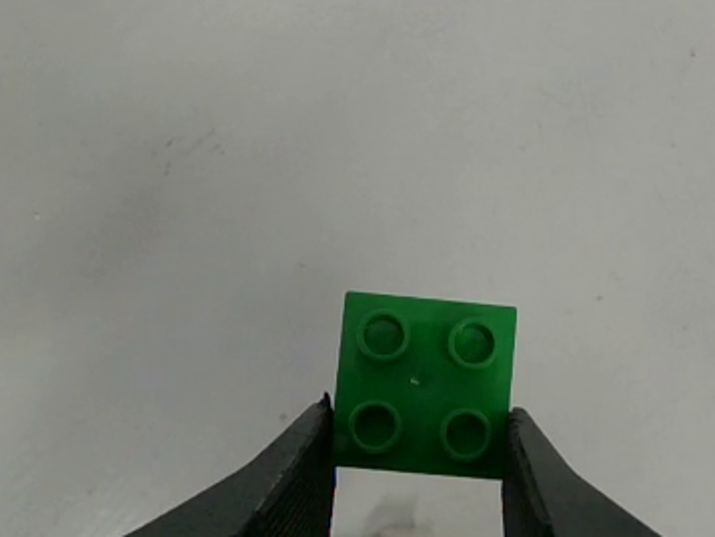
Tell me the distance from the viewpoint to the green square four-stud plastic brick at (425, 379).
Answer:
The green square four-stud plastic brick at (425, 379) appears at a camera distance of 14.1 centimeters.
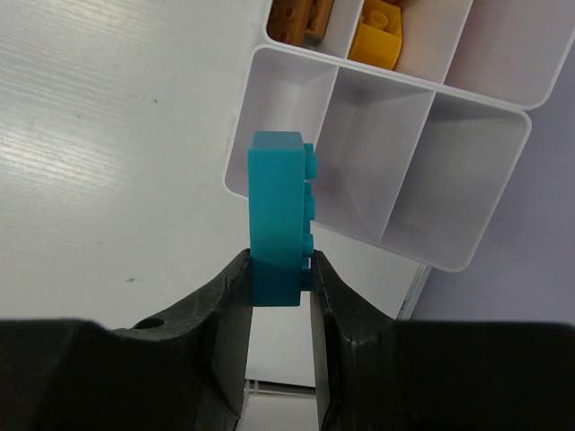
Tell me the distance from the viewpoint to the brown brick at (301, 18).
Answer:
The brown brick at (301, 18) appears at a camera distance of 24.1 centimeters.
